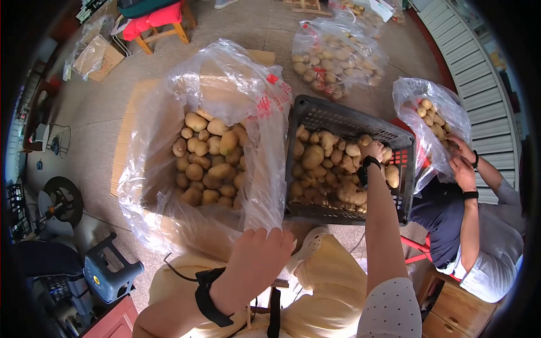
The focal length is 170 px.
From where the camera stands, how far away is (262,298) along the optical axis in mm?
717

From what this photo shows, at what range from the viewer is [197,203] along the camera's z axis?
0.518 metres

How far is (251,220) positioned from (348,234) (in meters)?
0.579

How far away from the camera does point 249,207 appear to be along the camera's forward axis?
38.3 centimetres

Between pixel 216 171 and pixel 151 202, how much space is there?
214 millimetres

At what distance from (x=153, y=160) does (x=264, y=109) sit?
1.079 feet

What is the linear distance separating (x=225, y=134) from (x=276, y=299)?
550 mm

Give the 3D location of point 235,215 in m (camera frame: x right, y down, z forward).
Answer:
(-0.079, 0.087, 0.398)

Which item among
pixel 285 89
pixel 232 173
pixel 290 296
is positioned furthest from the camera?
pixel 290 296

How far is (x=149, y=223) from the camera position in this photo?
1.226 feet

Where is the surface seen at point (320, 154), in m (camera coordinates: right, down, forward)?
(0.186, -0.088, 0.614)

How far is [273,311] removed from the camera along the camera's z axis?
40.5 centimetres

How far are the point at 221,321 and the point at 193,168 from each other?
43.1cm

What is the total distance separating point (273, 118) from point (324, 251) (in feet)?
1.429

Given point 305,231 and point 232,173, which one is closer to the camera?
point 232,173

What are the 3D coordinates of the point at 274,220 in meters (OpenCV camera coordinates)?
(0.012, 0.094, 0.380)

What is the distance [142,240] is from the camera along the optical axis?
1.261 ft

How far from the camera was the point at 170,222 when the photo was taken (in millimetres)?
362

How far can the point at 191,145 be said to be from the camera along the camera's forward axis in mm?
529

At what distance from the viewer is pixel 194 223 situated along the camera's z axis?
36.2cm

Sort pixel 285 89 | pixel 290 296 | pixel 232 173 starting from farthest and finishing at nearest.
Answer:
pixel 290 296 → pixel 232 173 → pixel 285 89

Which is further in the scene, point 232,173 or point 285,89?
point 232,173
